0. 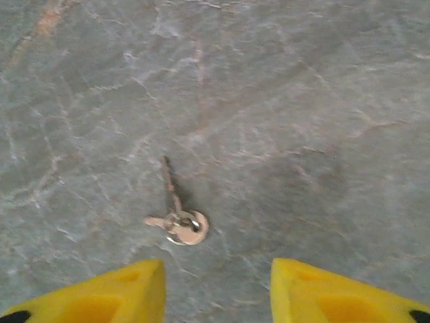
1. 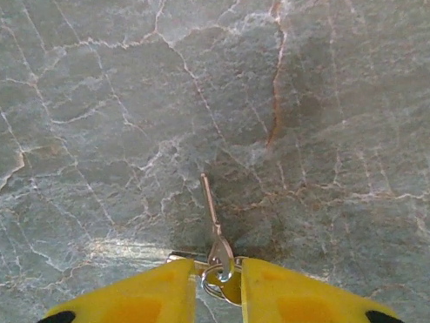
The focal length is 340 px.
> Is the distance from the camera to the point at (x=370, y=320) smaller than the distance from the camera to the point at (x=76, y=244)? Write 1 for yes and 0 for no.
1
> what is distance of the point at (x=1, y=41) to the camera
About 9.8 centimetres
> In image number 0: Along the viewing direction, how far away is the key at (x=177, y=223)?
About 15.3 centimetres
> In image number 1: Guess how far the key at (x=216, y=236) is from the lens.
About 10.2 centimetres
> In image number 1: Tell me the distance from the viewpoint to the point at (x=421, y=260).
About 9.5 centimetres
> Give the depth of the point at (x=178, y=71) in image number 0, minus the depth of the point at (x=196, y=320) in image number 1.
4.2 centimetres
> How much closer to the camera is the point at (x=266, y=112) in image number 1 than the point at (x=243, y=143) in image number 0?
5.5 centimetres
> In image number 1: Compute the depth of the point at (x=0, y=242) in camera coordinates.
About 11.7 centimetres
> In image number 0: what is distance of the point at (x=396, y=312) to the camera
About 6.4 centimetres
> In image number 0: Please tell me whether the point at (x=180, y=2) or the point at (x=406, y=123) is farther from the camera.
The point at (x=180, y=2)
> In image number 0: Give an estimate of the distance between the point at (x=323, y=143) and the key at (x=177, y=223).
About 7.2 centimetres
